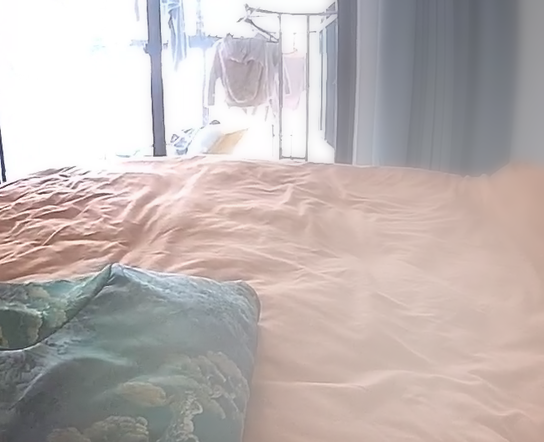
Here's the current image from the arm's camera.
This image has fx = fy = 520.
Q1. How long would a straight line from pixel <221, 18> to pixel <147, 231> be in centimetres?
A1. 212.5

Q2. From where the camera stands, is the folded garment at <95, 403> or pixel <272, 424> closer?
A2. folded garment at <95, 403>

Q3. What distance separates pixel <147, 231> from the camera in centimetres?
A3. 100.1

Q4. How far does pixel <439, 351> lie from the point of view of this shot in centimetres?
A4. 61.8

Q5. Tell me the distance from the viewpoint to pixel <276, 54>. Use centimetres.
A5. 285.6

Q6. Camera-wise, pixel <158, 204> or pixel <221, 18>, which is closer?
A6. pixel <158, 204>

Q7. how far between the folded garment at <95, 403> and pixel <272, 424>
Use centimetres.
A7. 19.2

